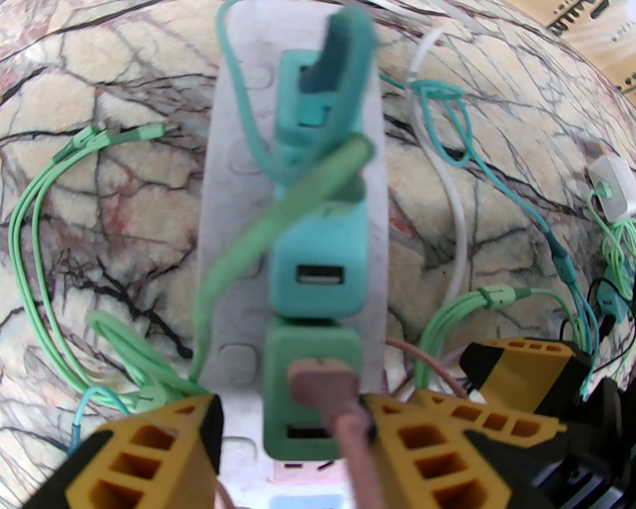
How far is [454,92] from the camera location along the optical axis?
17.8cm

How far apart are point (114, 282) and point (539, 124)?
1.025 feet

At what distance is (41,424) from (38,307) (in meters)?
0.079

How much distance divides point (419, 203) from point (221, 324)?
119 millimetres

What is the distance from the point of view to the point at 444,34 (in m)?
0.191

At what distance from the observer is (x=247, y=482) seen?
11.6 cm

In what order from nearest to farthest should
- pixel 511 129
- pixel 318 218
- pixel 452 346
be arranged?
pixel 318 218 < pixel 452 346 < pixel 511 129

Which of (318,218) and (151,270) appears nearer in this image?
(318,218)

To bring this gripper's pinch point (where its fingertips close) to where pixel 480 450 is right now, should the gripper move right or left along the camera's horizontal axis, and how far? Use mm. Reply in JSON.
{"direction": "right", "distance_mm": 46}

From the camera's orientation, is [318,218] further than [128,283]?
No

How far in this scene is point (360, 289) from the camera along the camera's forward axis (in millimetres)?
85

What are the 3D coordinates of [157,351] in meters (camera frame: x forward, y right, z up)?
(0.149, -0.066, -0.053)

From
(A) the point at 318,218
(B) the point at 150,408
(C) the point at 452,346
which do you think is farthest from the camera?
(C) the point at 452,346

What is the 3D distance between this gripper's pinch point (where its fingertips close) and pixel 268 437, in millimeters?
15

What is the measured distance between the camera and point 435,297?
164mm

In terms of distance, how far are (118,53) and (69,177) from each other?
91 mm

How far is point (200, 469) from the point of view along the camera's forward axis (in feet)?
0.214

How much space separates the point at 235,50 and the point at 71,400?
0.208 meters

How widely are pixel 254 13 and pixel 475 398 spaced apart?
251 mm

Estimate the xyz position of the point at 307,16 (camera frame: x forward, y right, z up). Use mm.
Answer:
(145, 9, 122)

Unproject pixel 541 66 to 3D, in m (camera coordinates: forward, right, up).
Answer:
(0.201, 0.237, 0.169)

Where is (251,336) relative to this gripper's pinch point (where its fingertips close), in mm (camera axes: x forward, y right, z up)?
(32, -10, 11)

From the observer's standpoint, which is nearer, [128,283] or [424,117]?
[128,283]

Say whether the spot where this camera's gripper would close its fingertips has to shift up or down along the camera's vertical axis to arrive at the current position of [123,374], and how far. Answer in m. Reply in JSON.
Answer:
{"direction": "down", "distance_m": 0.021}

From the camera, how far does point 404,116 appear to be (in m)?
0.176

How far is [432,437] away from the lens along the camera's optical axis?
6.6cm

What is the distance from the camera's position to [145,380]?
14.0 cm
